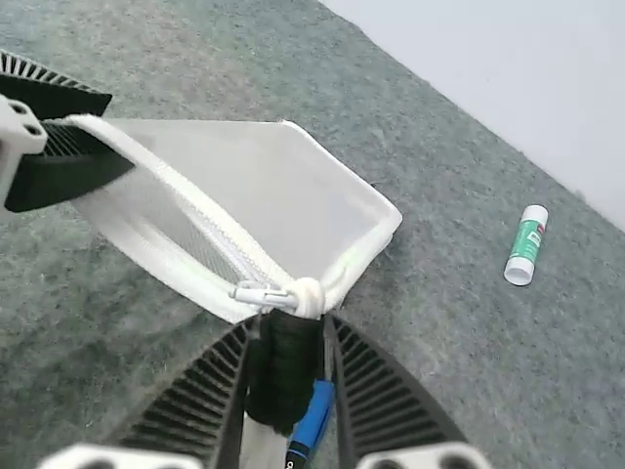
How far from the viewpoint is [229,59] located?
520 millimetres

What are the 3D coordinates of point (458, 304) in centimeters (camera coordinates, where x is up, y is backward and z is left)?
(-6.4, -40.9, -12.8)

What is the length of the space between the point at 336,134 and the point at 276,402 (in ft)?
1.353

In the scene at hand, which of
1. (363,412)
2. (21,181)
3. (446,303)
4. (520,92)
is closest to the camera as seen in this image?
(363,412)

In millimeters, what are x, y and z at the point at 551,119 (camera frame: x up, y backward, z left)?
(148, -566, -295)

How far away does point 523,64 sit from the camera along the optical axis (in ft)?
1.829

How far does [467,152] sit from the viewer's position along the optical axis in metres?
0.553

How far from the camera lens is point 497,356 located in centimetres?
38.0

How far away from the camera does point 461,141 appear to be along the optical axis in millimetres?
562

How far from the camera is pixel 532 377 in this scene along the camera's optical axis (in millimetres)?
377

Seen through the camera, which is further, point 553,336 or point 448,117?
point 448,117

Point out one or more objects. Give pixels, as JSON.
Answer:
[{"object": "white mesh pouch", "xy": [263, 194]}]

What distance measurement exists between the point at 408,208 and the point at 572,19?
0.307 meters

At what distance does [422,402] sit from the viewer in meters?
0.090

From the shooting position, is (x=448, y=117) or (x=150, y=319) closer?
(x=150, y=319)

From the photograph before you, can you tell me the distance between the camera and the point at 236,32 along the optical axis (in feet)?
1.811

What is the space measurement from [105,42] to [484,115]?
0.477m

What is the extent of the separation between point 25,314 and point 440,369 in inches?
11.65
